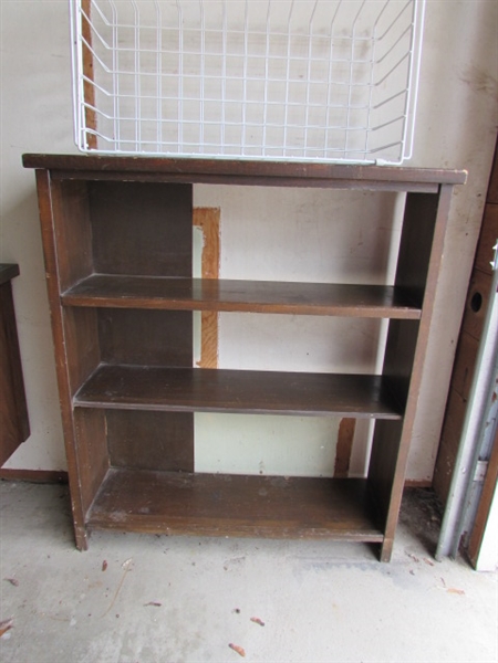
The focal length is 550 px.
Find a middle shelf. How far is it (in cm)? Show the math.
Pixel: (241, 297)
Edges: (65, 291), (421, 304)
Size in pixels = √((421 - 65)² + (304 - 291)²) = 356 px
Actual size ≈ 74.0 cm
Distance = focal length × actual size / size in pixels = 550 × 74.0 / 356 = 114.3 cm
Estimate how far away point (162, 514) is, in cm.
130.3
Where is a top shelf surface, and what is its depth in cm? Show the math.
Pixel: (248, 174)
Edges: (26, 164), (464, 180)
Size in pixels = √((464 - 26)² + (180 - 164)²) = 438 px
Actual size ≈ 80.4 cm
Distance = focal length × actual size / size in pixels = 550 × 80.4 / 438 = 101.0 cm
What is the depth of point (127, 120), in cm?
123.4
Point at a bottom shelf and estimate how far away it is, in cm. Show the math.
Pixel: (235, 506)
Edges: (95, 500), (372, 513)
Size in pixels = √((372 - 95)² + (513 - 500)²) = 277 px
Actual size ≈ 67.1 cm
Distance = focal length × actual size / size in pixels = 550 × 67.1 / 277 = 133.2 cm
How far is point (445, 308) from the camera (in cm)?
135.5
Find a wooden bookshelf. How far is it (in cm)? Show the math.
Pixel: (154, 350)
Edges: (24, 165), (403, 466)
Size in pixels = √((403 - 24)² + (466 - 165)²) = 484 px
Actual size ≈ 110.8 cm
Distance = focal length × actual size / size in pixels = 550 × 110.8 / 484 = 125.9 cm
